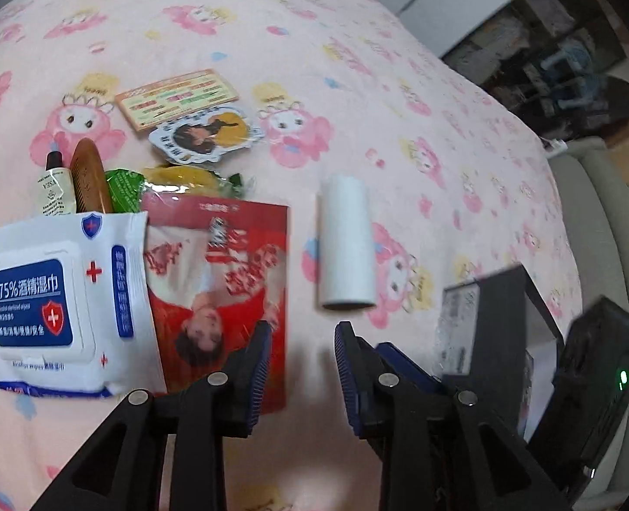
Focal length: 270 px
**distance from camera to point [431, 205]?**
about 301 millimeters

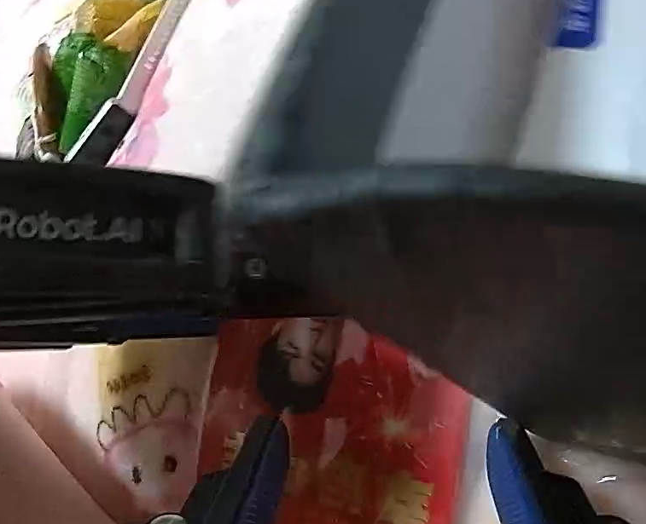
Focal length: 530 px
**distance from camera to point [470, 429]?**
about 110 millimeters

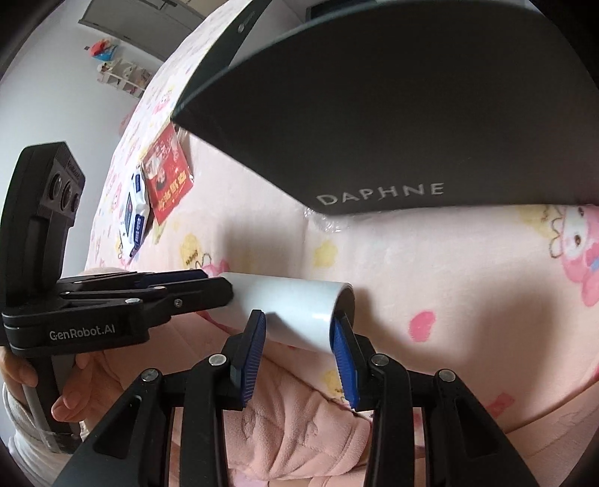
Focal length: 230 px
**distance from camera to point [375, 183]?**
about 100 millimeters

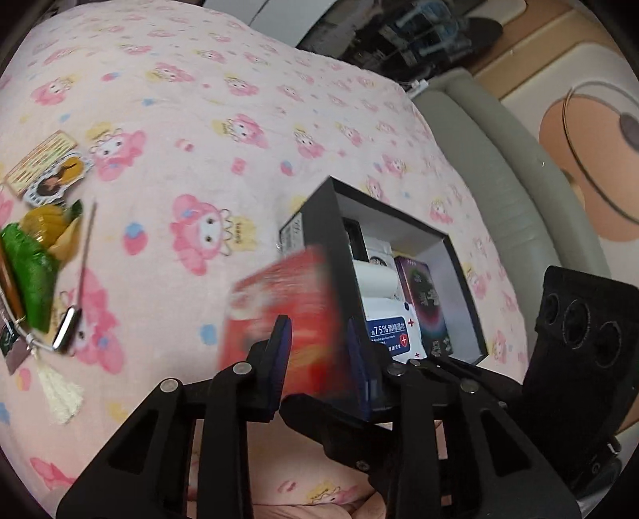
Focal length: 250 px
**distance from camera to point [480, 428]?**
about 45 millimeters

